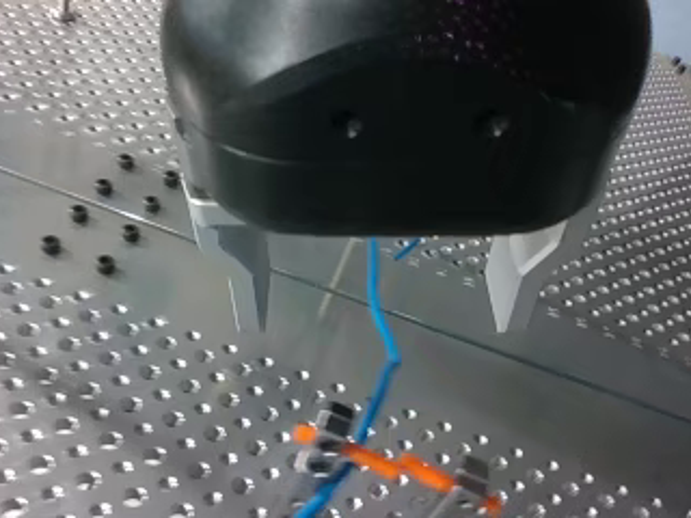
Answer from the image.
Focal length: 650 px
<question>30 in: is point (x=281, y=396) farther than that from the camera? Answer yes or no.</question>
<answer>No.</answer>
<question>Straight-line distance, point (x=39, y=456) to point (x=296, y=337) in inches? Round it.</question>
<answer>~5 in.</answer>
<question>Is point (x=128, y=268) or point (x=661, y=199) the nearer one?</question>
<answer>Point (x=128, y=268).</answer>
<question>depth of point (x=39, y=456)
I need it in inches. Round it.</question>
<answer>~10 in.</answer>
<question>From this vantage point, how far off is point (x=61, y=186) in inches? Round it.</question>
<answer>~15 in.</answer>
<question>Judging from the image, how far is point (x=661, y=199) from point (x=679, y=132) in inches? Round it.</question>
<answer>~7 in.</answer>
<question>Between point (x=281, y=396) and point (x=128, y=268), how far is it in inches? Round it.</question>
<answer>~4 in.</answer>
